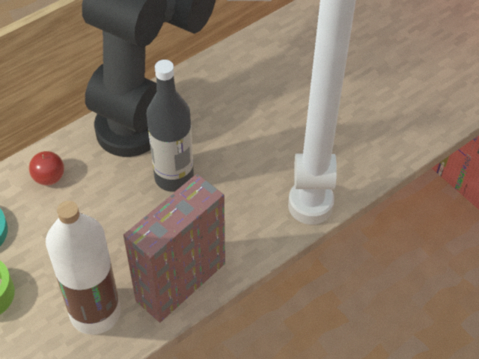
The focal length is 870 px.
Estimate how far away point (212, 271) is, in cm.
152.9
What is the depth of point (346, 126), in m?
1.745
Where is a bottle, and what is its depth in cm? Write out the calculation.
Position in the image: (83, 270)
Opposite edges: (55, 274), (110, 260)
Span in pixels = √((110 - 55)² + (274 - 260)²) = 57 px
True span ≈ 8.4 cm
Distance from the camera = focal length · true span / span in pixels = 870 · 8.4 / 57 = 128.2 cm
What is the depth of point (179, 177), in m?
1.613
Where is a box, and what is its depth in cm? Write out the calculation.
Position in the image: (177, 247)
Opposite edges: (133, 286), (224, 203)
Span in pixels = √((224 - 133)² + (286 - 203)²) = 123 px
True span ≈ 21.1 cm
Distance from the camera = focal length · true span / span in pixels = 870 · 21.1 / 123 = 149.2 cm
